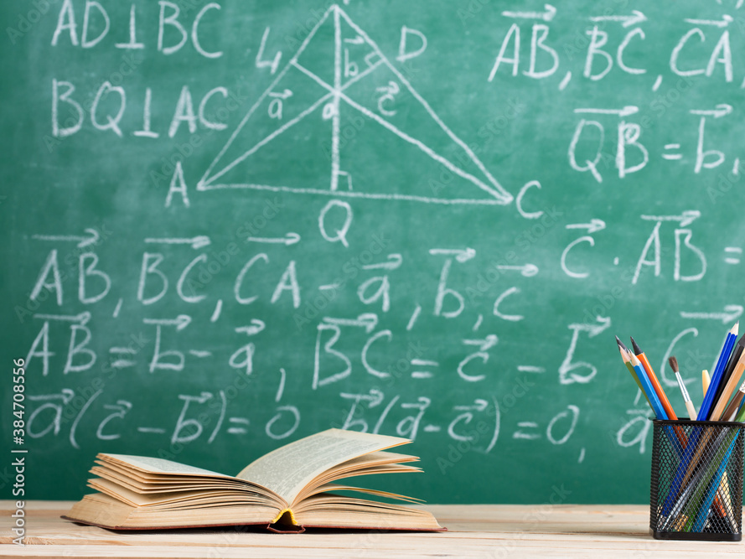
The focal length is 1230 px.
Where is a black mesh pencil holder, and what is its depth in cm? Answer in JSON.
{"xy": [696, 480], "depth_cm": 101.9}
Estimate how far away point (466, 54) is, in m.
1.480
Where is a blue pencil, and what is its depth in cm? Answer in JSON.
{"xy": [712, 490], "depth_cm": 101.7}
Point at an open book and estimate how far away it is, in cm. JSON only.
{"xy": [256, 489], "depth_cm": 100.4}
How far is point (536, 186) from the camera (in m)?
1.475
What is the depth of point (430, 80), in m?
1.477
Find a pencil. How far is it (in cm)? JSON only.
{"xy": [718, 373], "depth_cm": 104.2}
